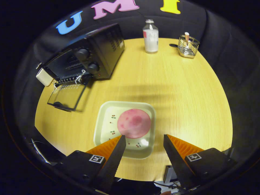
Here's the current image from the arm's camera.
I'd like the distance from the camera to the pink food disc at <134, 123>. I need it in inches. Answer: roughly 8.0 in
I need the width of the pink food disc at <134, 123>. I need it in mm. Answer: roughly 82 mm
